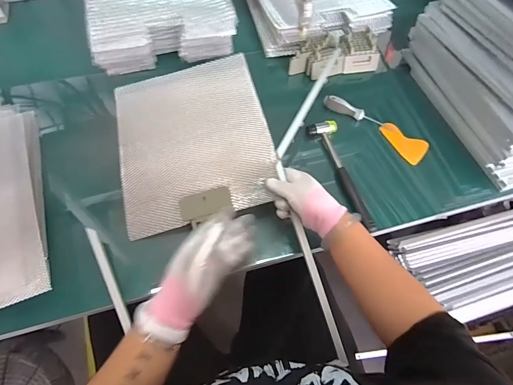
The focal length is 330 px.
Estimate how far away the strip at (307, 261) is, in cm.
53.5
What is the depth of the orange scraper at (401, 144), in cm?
70.2
